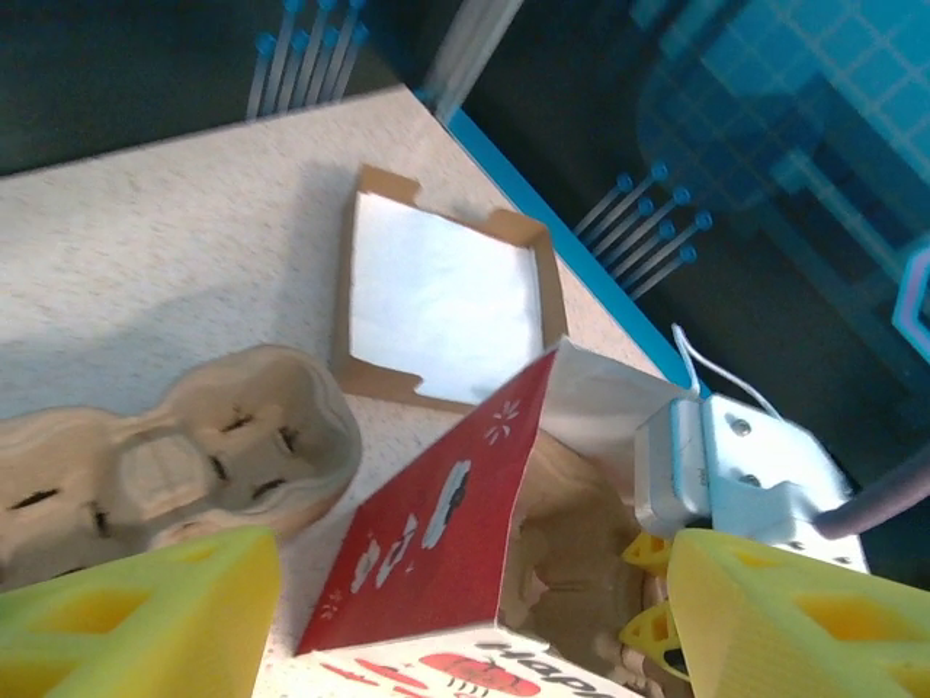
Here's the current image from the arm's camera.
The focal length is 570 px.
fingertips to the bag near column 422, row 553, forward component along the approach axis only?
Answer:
The bag near column 422, row 553 is 102 mm ahead.
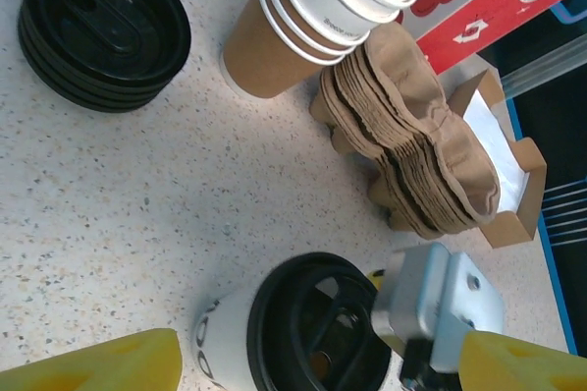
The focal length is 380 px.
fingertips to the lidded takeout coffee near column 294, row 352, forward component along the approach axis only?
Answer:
The lidded takeout coffee near column 294, row 352 is 52 mm ahead.
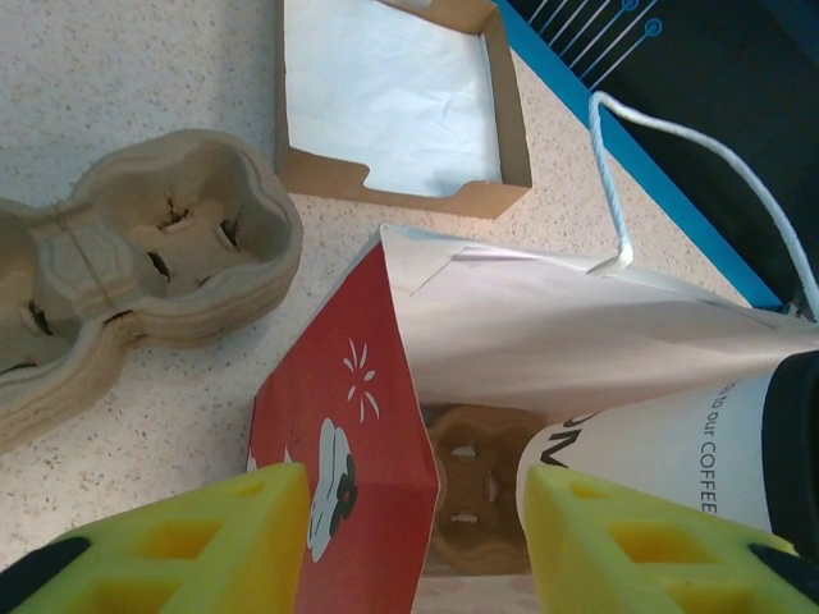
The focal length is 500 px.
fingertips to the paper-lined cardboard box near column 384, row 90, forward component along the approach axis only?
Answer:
The paper-lined cardboard box near column 384, row 90 is 409 mm ahead.
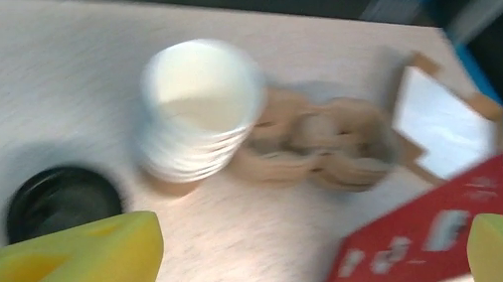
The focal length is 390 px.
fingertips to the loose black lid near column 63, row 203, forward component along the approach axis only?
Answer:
The loose black lid near column 63, row 203 is 178 mm ahead.
